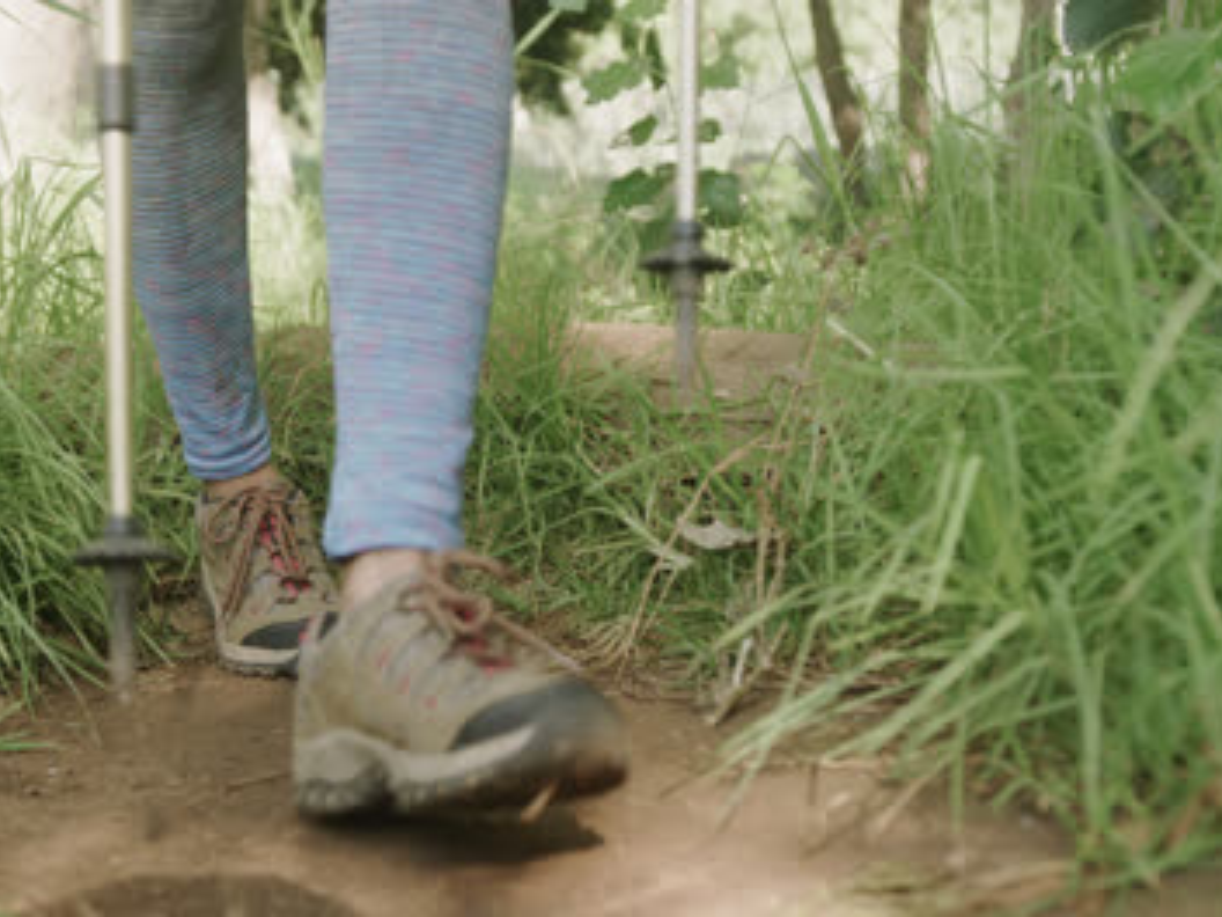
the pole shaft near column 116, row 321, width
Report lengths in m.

0.015 metres

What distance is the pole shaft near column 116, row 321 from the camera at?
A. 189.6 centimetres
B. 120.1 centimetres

B

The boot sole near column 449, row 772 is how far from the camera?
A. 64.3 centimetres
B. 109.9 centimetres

B

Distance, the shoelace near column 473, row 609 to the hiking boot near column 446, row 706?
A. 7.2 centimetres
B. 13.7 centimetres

A

